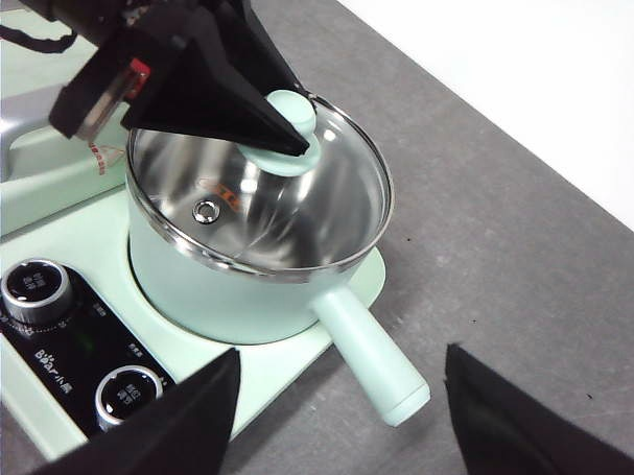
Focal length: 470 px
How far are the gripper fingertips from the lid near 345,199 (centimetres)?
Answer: 20.3
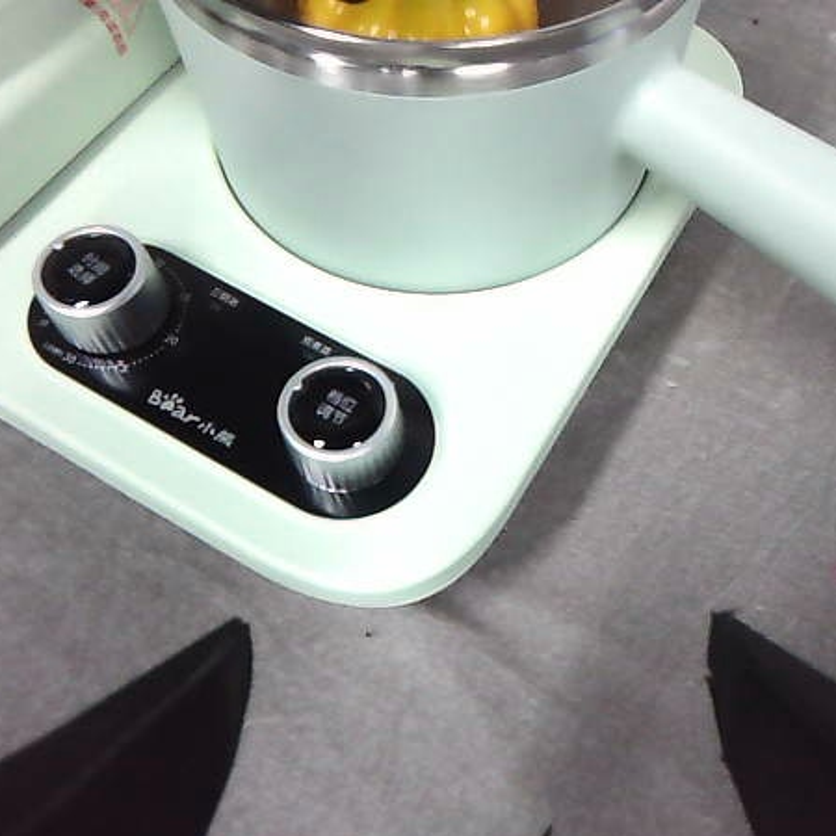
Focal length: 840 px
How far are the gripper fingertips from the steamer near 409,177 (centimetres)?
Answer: 14.1
